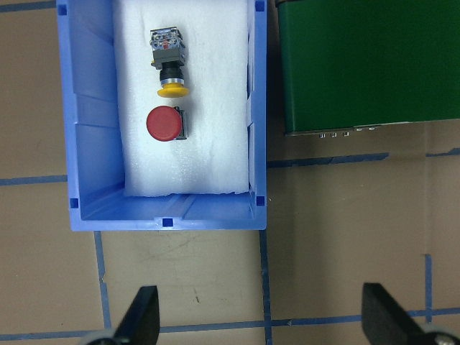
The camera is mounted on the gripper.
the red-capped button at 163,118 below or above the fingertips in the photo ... above
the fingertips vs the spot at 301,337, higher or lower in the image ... higher
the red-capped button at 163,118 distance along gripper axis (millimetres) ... 209
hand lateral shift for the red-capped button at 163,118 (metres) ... left by 0.09
